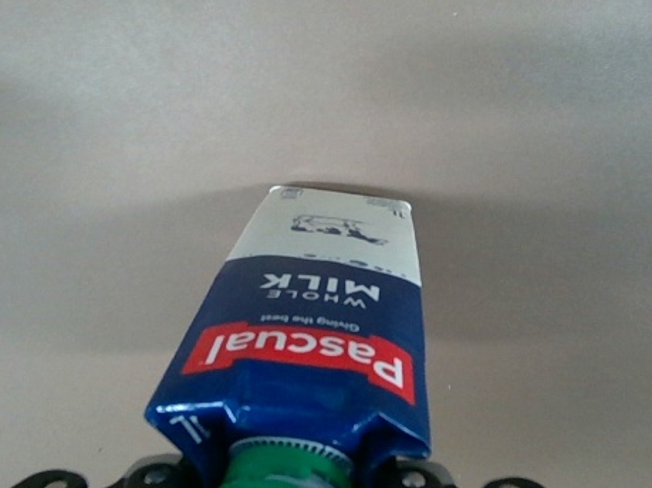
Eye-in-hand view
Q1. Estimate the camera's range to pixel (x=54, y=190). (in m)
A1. About 0.309 m.

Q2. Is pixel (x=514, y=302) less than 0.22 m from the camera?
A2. no

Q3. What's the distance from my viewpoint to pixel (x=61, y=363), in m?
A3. Roughly 0.343 m from the viewpoint.

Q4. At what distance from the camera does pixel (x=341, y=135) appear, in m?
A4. Maybe 0.293 m.

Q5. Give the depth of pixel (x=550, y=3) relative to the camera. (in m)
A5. That's 0.270 m.

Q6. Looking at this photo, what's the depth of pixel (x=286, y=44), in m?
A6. It's 0.281 m away.

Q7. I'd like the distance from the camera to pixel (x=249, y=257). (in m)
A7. Depth: 0.180 m.

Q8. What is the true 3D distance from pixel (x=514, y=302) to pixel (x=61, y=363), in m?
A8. Around 0.278 m, point to point.

